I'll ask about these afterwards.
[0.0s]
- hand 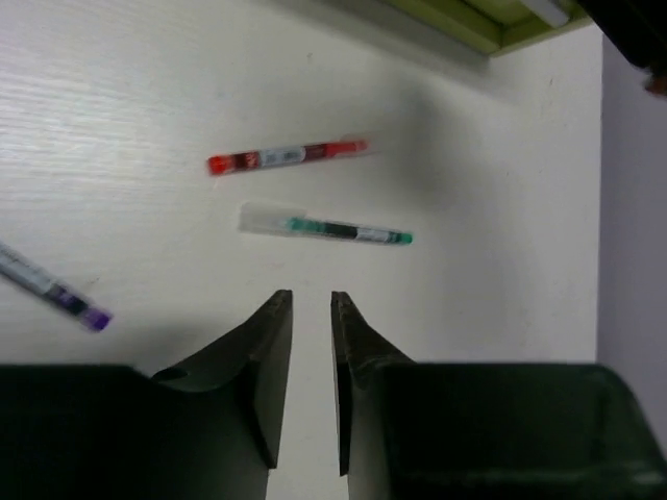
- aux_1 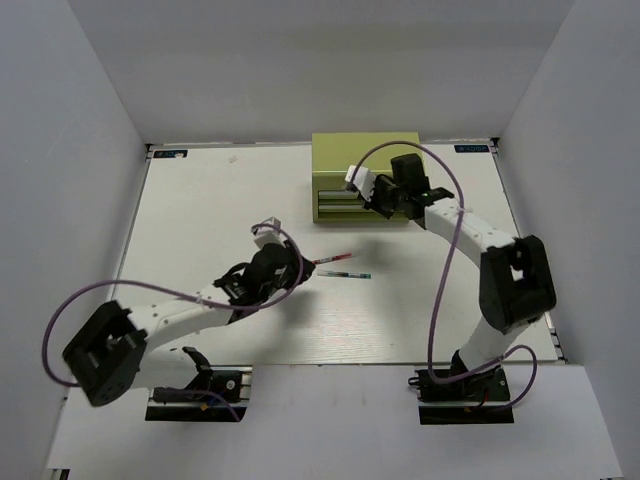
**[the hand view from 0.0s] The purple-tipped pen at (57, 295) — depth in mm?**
172 mm

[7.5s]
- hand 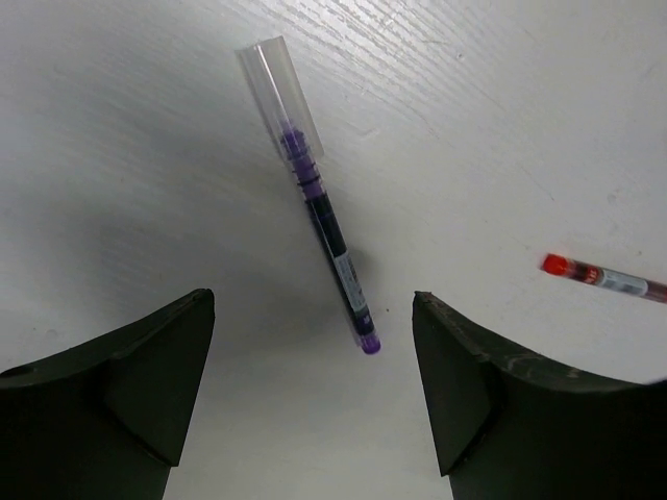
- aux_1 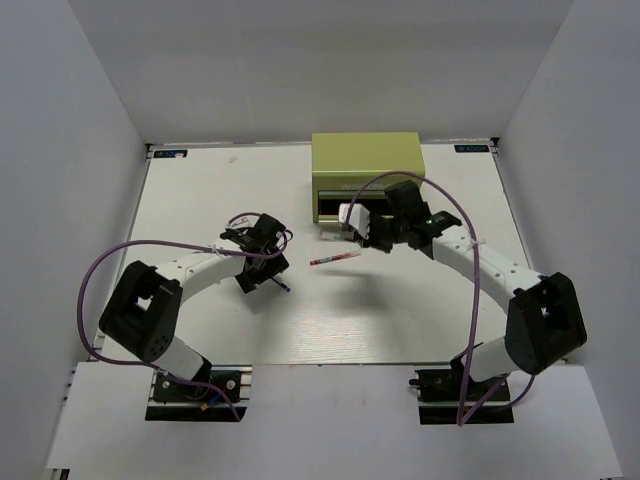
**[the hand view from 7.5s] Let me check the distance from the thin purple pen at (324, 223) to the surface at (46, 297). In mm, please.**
117 mm

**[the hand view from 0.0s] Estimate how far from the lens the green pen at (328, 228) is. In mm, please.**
266 mm

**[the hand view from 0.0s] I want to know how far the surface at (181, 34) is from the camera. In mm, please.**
209 mm

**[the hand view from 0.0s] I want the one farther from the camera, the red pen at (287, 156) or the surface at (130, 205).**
The red pen at (287, 156)

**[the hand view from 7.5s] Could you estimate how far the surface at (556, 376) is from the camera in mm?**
72 mm

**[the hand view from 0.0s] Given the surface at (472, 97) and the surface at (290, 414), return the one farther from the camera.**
The surface at (472, 97)

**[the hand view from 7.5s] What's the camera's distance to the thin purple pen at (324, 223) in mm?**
162 mm

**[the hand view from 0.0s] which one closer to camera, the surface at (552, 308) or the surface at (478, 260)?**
The surface at (478, 260)

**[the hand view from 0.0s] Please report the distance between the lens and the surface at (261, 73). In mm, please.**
238 mm

